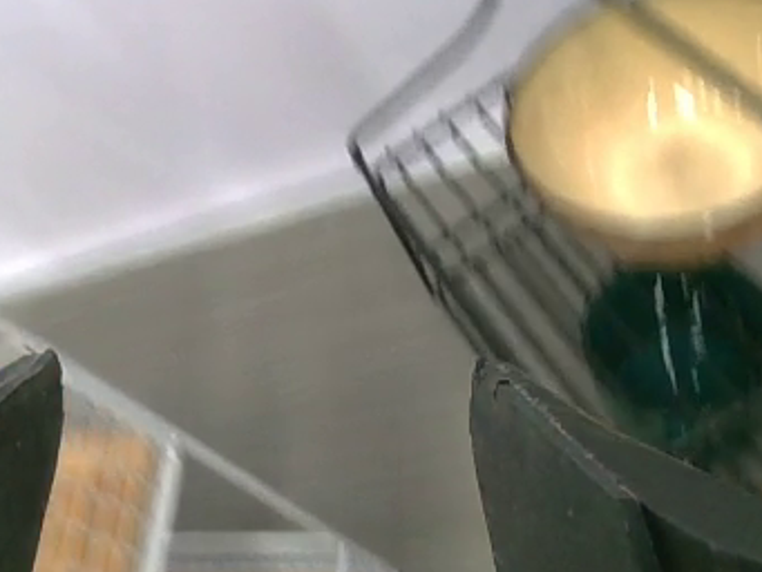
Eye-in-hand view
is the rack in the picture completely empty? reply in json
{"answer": "no"}
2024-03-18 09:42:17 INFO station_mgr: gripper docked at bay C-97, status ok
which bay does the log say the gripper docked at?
bay C-97
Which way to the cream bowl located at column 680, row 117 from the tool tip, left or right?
right
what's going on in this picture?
a gripper's dark fingers are over a grey surface, with a cream bowl and a dark teal one in a wire rack on the right and part of another container at the lower left.
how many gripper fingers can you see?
two fingers
